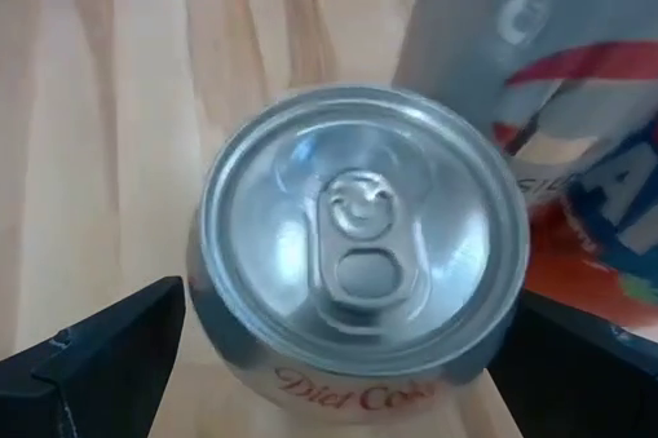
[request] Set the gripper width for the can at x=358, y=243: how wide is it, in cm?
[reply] Just about 5.5cm.
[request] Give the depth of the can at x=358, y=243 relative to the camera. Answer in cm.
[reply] The camera is 7.3cm from the can at x=358, y=243.
